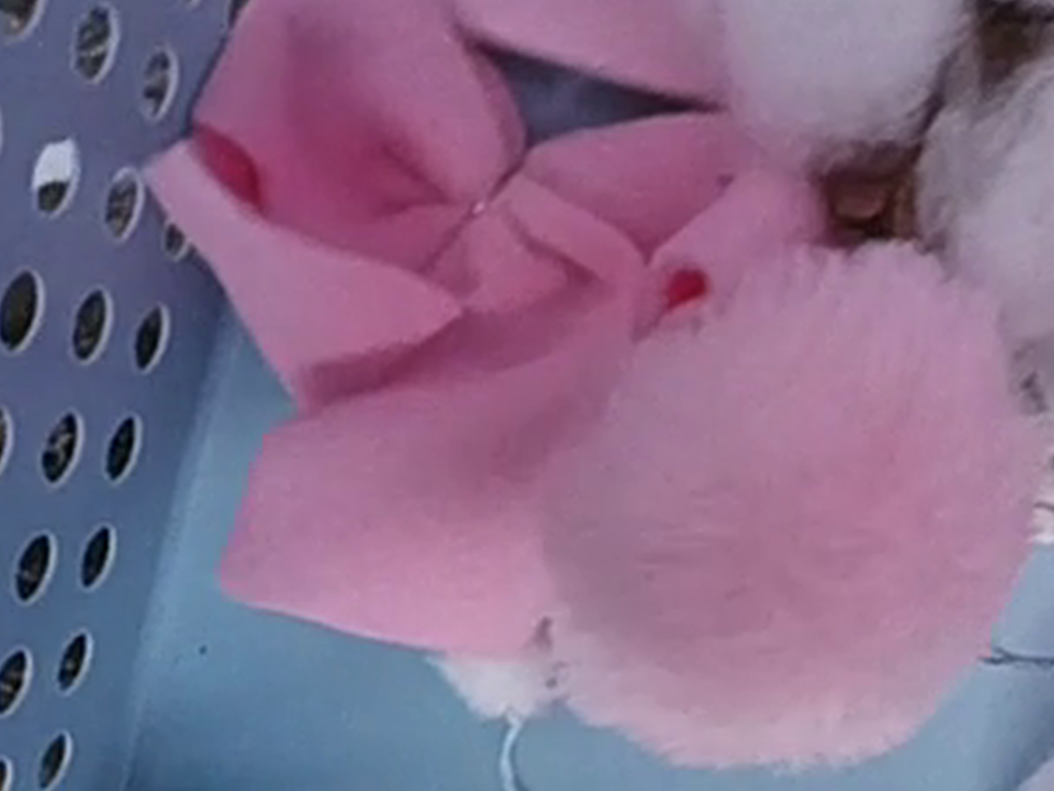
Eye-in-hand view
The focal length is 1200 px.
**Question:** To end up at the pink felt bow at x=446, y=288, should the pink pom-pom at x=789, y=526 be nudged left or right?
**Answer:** Left.

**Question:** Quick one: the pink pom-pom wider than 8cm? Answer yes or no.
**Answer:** No.

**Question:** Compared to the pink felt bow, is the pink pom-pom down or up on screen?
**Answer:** Down.

